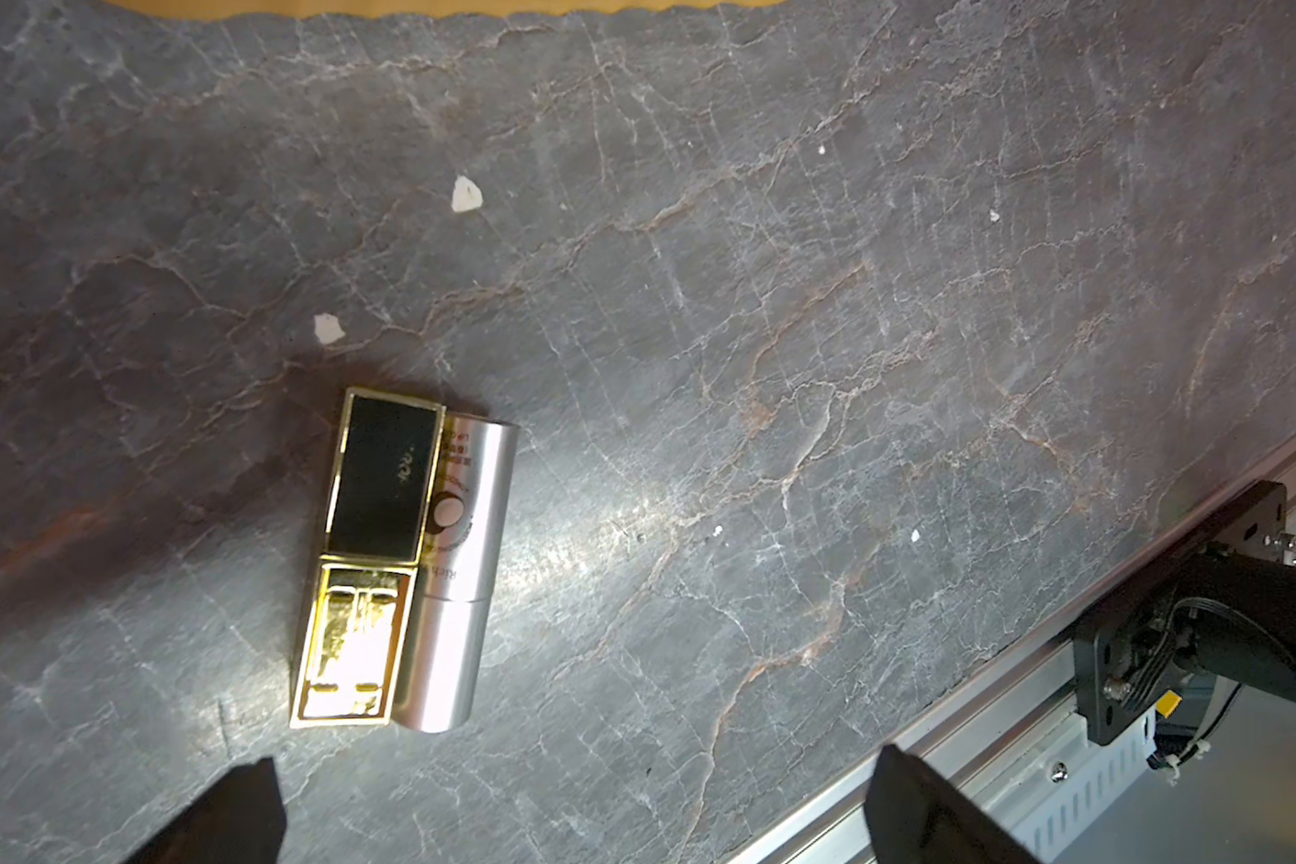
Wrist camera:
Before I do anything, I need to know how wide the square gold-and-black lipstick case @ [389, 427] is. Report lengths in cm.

2.2

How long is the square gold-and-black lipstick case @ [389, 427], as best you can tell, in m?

0.075

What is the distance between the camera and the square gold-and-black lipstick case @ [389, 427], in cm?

14.3

